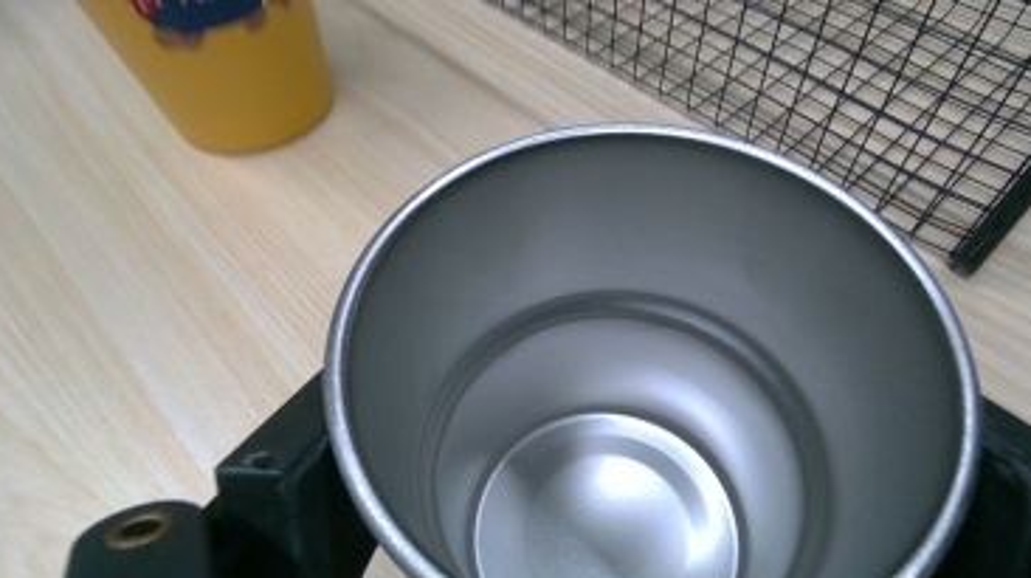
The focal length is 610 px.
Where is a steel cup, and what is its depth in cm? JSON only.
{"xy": [652, 393], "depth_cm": 12.1}
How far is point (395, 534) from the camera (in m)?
0.057
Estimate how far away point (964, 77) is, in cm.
24.8
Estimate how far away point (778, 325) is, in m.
0.096
